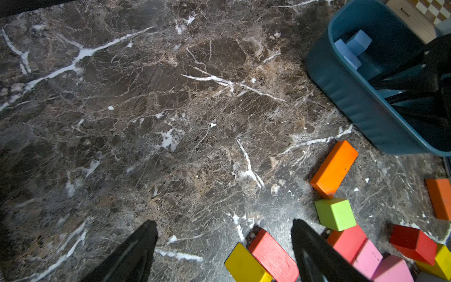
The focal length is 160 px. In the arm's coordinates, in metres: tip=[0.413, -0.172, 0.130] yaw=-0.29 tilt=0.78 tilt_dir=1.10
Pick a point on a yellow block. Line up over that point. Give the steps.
Yellow block: pixel (246, 270)
Spot straight below the gripper: (206, 206)
Gap right in the image ≈ 0.046 m
Gap up in the image ≈ -0.062 m
Image right, in the arm's axes = (cos(yaw), sin(yaw)) = (cos(-0.29), sin(-0.29)) = (0.958, -0.286)
Image up, in the arm's axes = (-sin(yaw), cos(yaw)) = (0.286, 0.958)
Move = gap right × image right + gap up × image up = 0.046 × (0.958, -0.286) + (-0.062) × (0.286, 0.958) = (0.026, -0.073) m
Goal = tip + move = (0.413, -0.172) + (0.026, -0.073) = (0.439, -0.245) m
Distance to move = √(0.026² + (-0.073)²) = 0.077 m
Lined up before the move (within 0.02 m)? 0.077 ≥ 0.02, so no
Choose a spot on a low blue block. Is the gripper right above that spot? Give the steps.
Low blue block: pixel (357, 44)
Spot straight below the gripper: (206, 206)
Gap right in the image ≈ 0.261 m
Gap up in the image ≈ 0.250 m
Image right, in the arm's axes = (cos(yaw), sin(yaw)) = (cos(-0.29), sin(-0.29)) = (0.958, -0.286)
Image up, in the arm's axes = (-sin(yaw), cos(yaw)) = (0.286, 0.958)
Move = gap right × image right + gap up × image up = 0.261 × (0.958, -0.286) + 0.250 × (0.286, 0.958) = (0.322, 0.165) m
Goal = tip + move = (0.413, -0.172) + (0.322, 0.165) = (0.735, -0.007) m
Distance to move = √(0.322² + 0.165²) = 0.362 m
Lined up (within 0.02 m)? 0.362 ≥ 0.02, so no
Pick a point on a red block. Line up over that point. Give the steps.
Red block: pixel (271, 256)
Spot straight below the gripper: (206, 206)
Gap right in the image ≈ 0.077 m
Gap up in the image ≈ -0.051 m
Image right, in the arm's axes = (cos(yaw), sin(yaw)) = (cos(-0.29), sin(-0.29)) = (0.958, -0.286)
Image up, in the arm's axes = (-sin(yaw), cos(yaw)) = (0.286, 0.958)
Move = gap right × image right + gap up × image up = 0.077 × (0.958, -0.286) + (-0.051) × (0.286, 0.958) = (0.059, -0.071) m
Goal = tip + move = (0.413, -0.172) + (0.059, -0.071) = (0.472, -0.243) m
Distance to move = √(0.059² + (-0.071)²) = 0.092 m
Lined up before the move (within 0.02 m)? 0.092 ≥ 0.02, so no
